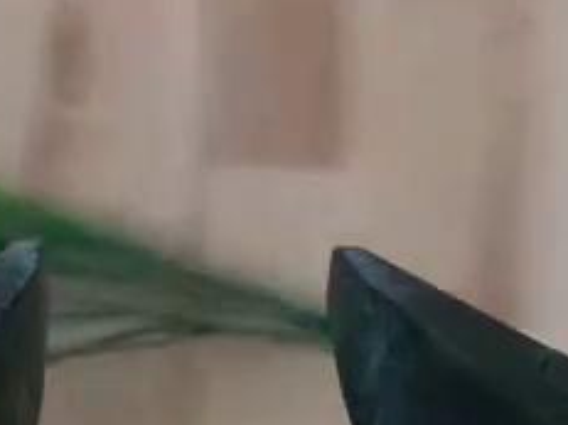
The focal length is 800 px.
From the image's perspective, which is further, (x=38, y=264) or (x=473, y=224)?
(x=473, y=224)

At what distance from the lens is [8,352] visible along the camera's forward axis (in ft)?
0.254

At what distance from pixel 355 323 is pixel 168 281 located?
0.120m

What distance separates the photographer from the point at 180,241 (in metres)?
0.215

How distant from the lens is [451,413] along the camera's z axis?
79mm

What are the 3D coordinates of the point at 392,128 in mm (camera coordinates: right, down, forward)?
(28, -23, 226)

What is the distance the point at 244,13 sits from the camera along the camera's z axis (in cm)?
22.6

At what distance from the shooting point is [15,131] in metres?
0.213

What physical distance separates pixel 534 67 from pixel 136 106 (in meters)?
0.110

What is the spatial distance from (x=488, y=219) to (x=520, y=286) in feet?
0.061

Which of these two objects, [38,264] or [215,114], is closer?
[38,264]

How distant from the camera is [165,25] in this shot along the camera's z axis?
0.222m

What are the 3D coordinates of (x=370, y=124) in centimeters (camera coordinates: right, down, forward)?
(2.3, -2.5, 22.6)

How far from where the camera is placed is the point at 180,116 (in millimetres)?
220

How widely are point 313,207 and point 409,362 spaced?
13.5 centimetres

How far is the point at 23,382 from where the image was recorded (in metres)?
0.084

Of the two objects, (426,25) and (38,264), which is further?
(426,25)

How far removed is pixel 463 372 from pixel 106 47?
16.9 cm

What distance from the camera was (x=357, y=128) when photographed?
225 millimetres

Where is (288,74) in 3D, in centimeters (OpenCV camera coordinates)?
(0.1, -3.9, 22.5)
